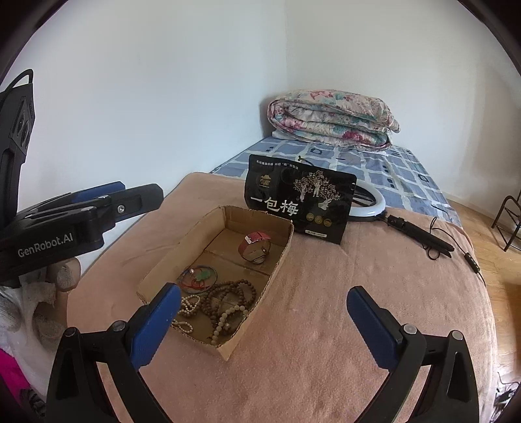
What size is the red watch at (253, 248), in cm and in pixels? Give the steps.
Actual size ≈ 5.6 cm
Opposite edges: (247, 260), (264, 233)
Size in the image = √((264 - 247)² + (260 - 233)²) = 32 px
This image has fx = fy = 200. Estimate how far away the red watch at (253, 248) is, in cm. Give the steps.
Distance = focal length × actual size / size in the image = 200 × 5.6 / 32 = 35.0 cm
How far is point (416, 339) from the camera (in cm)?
5.4
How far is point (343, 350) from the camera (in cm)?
23.1
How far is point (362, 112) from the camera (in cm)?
80.4
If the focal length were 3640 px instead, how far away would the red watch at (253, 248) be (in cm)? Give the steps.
Distance = focal length × actual size / size in the image = 3640 × 5.6 / 32 = 637.0 cm
